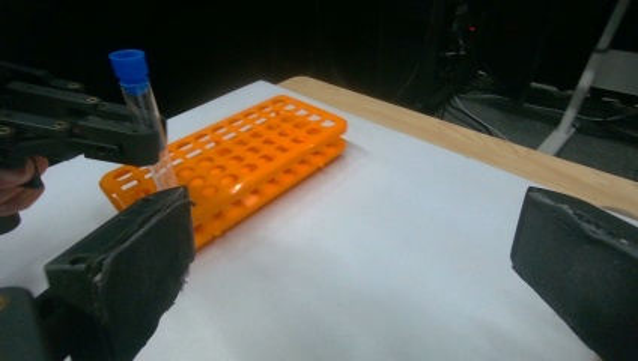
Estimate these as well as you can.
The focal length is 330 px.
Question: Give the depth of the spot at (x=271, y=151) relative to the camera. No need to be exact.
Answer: 338 millimeters.

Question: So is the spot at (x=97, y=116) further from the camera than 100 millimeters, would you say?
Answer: Yes.

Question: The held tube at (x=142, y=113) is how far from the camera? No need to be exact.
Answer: 183 millimeters.

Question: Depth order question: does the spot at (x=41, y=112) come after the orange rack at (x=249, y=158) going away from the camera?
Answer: No.

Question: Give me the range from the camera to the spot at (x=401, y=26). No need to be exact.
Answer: 1381 millimeters.

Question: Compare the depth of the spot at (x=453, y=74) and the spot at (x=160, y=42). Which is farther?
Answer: The spot at (x=453, y=74).

